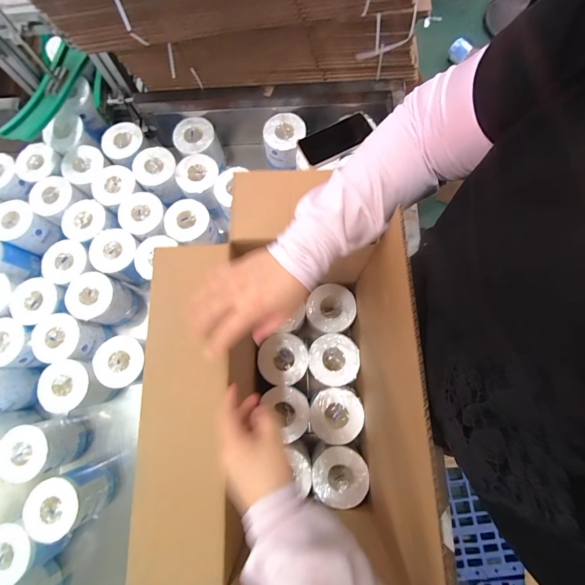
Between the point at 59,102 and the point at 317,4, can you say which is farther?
the point at 59,102

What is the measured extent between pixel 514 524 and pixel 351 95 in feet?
2.438

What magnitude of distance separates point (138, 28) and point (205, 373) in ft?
1.873

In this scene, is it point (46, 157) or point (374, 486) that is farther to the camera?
point (46, 157)

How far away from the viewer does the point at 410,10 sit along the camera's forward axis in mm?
532

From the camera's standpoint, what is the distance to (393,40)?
0.581 metres

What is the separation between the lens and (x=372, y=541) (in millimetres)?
461

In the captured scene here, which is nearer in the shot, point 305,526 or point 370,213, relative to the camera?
point 305,526

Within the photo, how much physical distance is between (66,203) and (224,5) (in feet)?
1.682

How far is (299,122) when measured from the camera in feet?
2.294

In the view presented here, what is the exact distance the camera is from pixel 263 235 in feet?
1.349

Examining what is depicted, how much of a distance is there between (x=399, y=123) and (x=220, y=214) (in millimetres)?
528

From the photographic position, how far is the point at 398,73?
649 mm

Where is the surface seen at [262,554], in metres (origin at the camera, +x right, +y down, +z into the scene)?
(-0.025, 0.217, 0.257)

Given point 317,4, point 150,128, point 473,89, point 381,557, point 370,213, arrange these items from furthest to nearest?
point 150,128
point 317,4
point 381,557
point 370,213
point 473,89

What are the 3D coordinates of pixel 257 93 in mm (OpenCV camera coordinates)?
(-75, -432, 674)

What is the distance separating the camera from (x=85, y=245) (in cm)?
66.3

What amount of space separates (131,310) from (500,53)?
73.4 cm

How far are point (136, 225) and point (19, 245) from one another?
0.936 feet

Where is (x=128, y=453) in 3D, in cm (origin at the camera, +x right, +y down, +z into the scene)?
(-39.1, 38.4, 74.2)

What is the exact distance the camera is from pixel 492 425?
0.187 meters

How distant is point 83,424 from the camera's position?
26.91 inches

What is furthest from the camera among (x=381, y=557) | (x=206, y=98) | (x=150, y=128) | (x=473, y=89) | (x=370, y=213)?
(x=150, y=128)
